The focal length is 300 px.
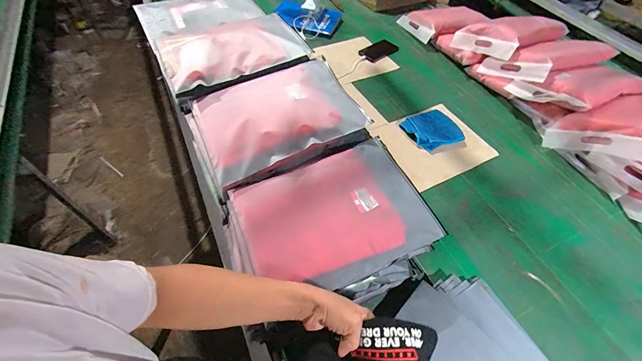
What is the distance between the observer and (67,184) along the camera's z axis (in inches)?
62.54

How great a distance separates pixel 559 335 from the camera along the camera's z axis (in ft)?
1.96

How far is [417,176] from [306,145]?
35.4 cm

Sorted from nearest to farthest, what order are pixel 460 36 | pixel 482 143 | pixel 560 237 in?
pixel 560 237, pixel 482 143, pixel 460 36

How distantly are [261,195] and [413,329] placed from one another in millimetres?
343

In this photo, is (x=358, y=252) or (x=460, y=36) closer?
(x=358, y=252)

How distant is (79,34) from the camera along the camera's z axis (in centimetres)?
212.7

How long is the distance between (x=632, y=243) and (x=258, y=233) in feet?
2.89

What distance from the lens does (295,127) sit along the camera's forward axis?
0.62m

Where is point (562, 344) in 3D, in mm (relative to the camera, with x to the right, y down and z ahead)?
(479, 325, 588)

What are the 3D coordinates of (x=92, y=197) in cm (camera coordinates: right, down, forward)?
(-126.3, 9.6, 163.6)

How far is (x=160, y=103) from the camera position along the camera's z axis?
85.95 inches

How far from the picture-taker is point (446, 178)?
2.671 ft

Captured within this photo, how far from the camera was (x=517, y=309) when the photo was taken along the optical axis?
0.63m

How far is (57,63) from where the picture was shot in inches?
76.77

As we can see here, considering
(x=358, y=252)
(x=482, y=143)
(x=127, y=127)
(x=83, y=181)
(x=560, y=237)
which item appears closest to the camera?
(x=358, y=252)

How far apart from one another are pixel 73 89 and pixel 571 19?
3.05m

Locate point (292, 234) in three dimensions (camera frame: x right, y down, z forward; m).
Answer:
(-0.050, 0.096, 0.530)

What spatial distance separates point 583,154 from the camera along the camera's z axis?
2.705 feet

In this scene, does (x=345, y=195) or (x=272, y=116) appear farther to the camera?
(x=272, y=116)

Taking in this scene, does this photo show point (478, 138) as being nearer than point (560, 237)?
No

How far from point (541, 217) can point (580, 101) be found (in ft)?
1.15

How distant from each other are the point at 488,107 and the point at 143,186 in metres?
1.80
